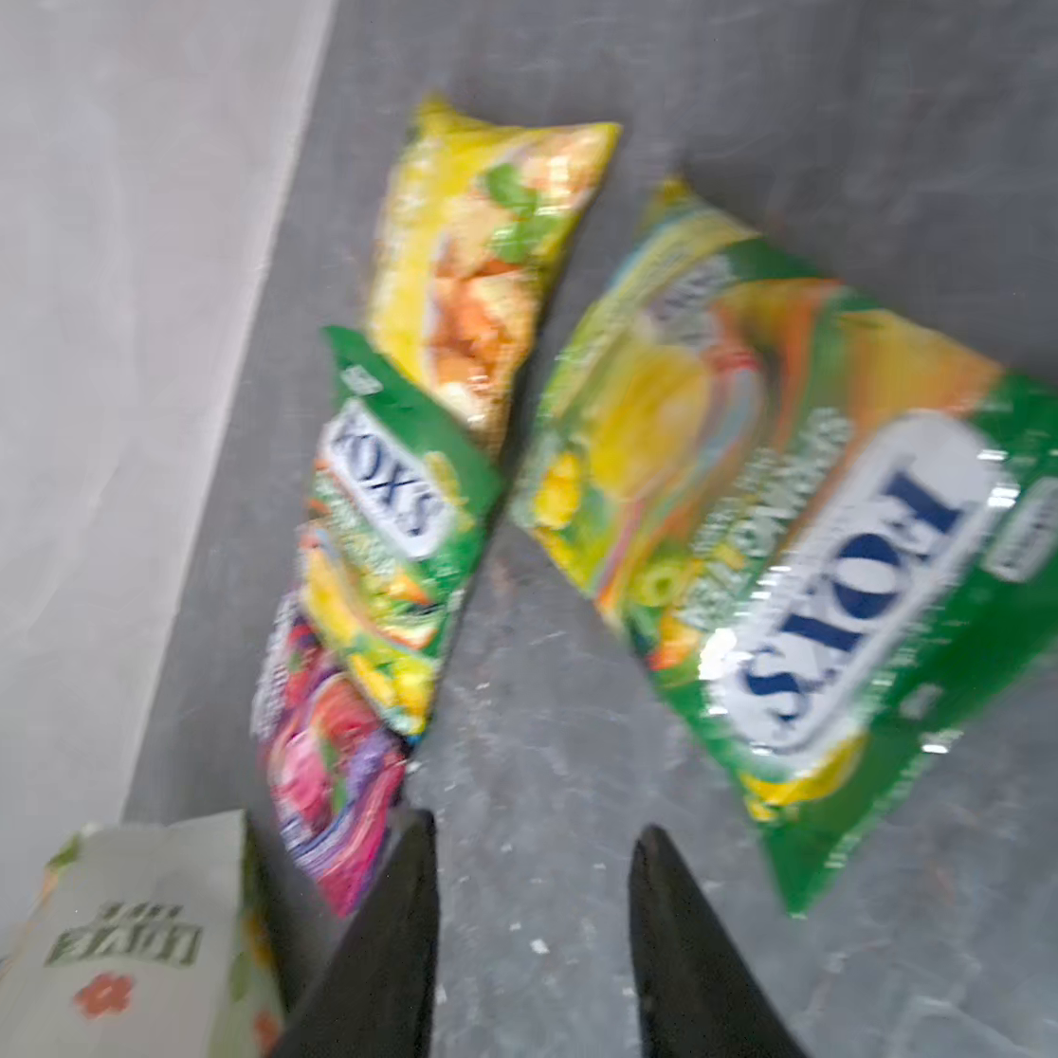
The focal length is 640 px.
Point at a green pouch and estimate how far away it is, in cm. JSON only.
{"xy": [835, 515], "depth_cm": 17.0}
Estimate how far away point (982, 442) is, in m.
0.145
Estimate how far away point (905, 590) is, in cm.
15.8
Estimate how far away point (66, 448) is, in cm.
50.7
